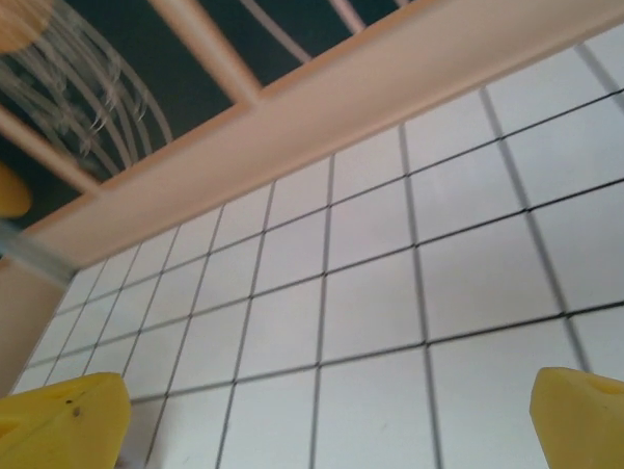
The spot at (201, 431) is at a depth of 393mm.
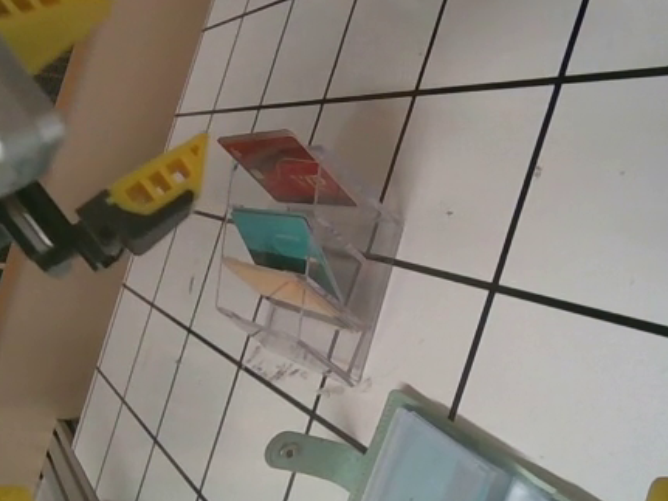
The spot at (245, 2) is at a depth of 620mm.
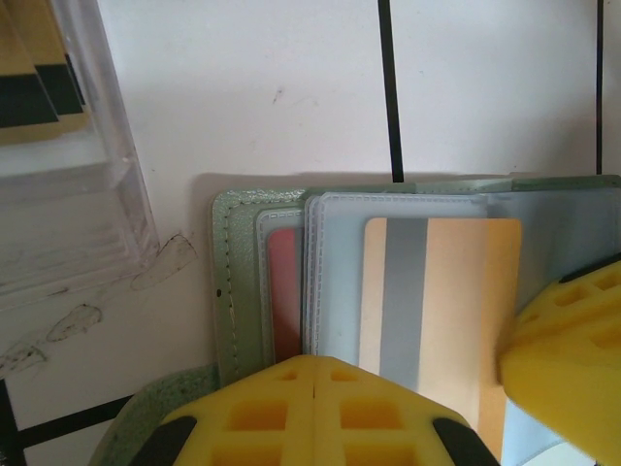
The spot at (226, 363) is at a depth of 90mm.
